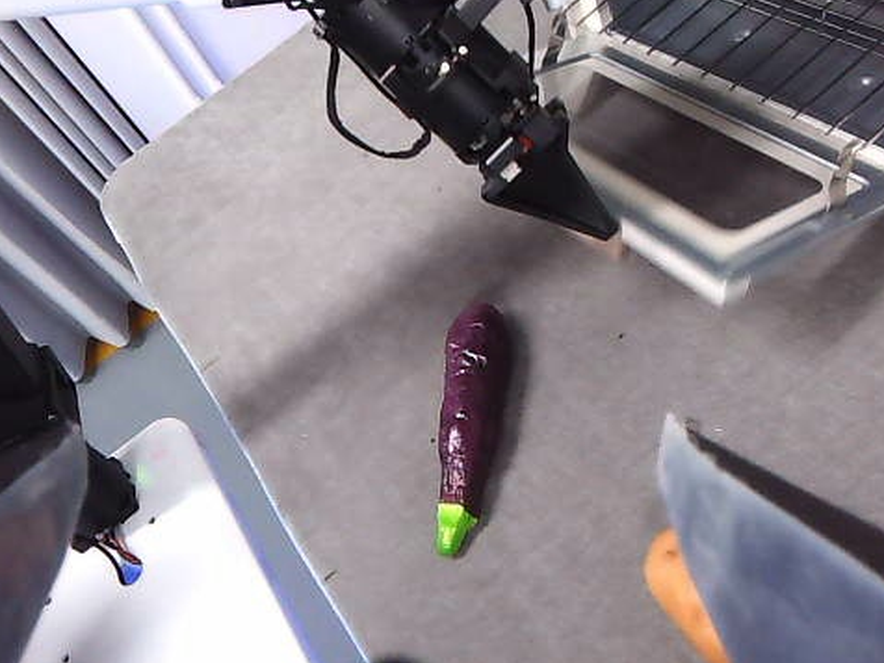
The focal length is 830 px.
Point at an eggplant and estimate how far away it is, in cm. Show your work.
Pixel: (467, 422)
Opposite edges: (461, 550), (483, 304)
Apparent span = √((483 - 461)² + (550 - 304)²) = 247 px
Real span ≈ 16.1 cm
Depth = focal length × real span / apparent span = 830 × 16.1 / 247 = 54.1 cm
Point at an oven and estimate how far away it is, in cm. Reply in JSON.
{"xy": [779, 26], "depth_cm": 61.8}
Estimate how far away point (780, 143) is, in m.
0.544
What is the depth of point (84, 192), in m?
1.649
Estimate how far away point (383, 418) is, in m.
0.591
